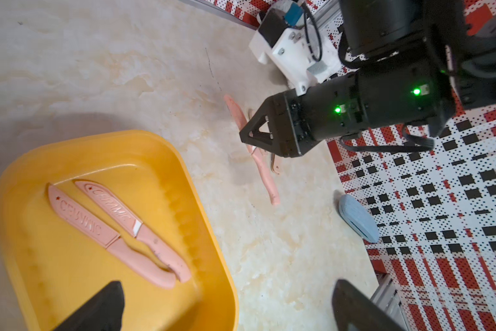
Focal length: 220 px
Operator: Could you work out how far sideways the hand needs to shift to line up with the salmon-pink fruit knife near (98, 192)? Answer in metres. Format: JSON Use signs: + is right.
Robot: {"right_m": -0.150}
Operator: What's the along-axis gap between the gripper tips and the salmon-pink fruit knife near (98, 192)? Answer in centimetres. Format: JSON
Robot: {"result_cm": 15.2}
